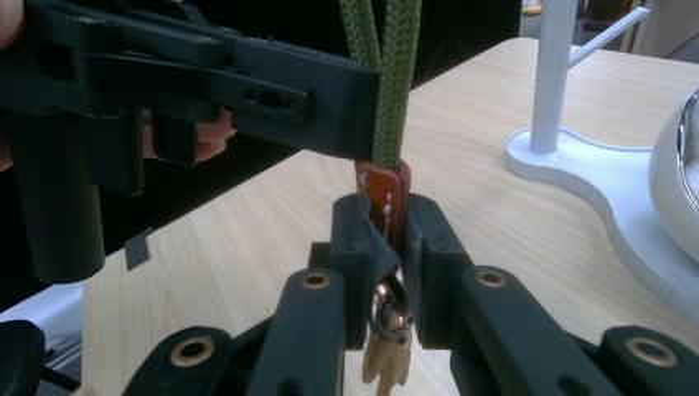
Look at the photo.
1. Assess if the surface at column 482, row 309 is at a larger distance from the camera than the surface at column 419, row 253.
No.
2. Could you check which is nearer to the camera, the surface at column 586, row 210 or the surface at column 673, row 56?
The surface at column 586, row 210.
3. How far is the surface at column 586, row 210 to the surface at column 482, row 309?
~24.1cm.
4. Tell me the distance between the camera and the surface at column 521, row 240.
~24.8cm.
